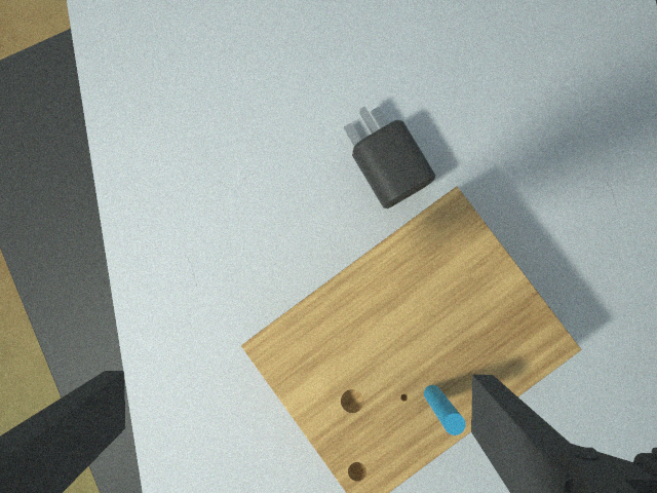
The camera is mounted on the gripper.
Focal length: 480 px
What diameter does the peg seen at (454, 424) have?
Approx. 0.4 inches.
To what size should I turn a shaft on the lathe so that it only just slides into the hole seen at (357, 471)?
Approx. 0.4 inches.
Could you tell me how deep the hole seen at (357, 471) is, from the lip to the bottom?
Approx. 0.5 inches.
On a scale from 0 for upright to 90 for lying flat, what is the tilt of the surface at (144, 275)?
Approx. 90°.
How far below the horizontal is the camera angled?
Approx. 87°.
